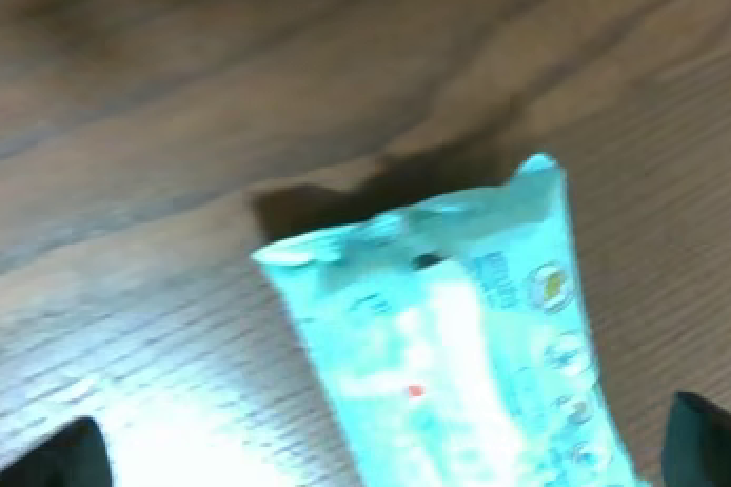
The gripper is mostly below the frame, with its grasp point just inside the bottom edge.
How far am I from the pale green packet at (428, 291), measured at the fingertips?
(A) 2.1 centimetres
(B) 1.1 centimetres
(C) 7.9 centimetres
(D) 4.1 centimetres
(C)

